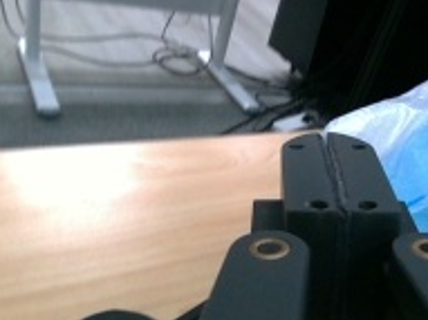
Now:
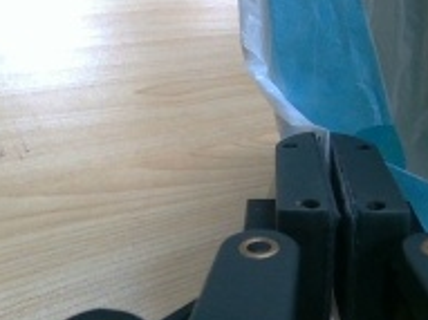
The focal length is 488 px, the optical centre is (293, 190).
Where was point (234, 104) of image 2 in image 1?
hidden
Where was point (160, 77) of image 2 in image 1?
[198, 294]
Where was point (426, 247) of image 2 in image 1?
on the gripper
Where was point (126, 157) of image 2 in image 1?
out of view
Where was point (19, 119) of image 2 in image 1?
out of view
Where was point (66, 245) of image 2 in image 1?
out of view
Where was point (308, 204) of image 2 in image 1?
on the gripper
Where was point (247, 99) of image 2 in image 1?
hidden
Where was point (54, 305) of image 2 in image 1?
out of view
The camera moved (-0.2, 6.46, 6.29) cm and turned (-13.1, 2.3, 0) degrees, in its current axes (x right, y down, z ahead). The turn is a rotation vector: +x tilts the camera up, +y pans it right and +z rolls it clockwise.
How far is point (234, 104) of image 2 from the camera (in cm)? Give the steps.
Same point in image 1: hidden, so can't triangulate
Depth by eye ≈ 31.0 cm
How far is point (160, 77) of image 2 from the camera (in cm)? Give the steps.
Same point in image 1: (198, 294)
Lens distortion: small
Corrected for the turn = (198, 294) rotated by (13.1, -2.3, 0) degrees = (180, 181)
Parallax in y = 181 - 77 = 104 px
Pixels from centre = 181 - 190 = -9 px
Depth = (focal length * move down - pixels from centre * move ahead) / parallax = (488 * 6.46 - (-9) * 6.29) / 104 = (3152.48 - (-56.61)) / 104 = 3209.09 / 104 = 30.9 cm
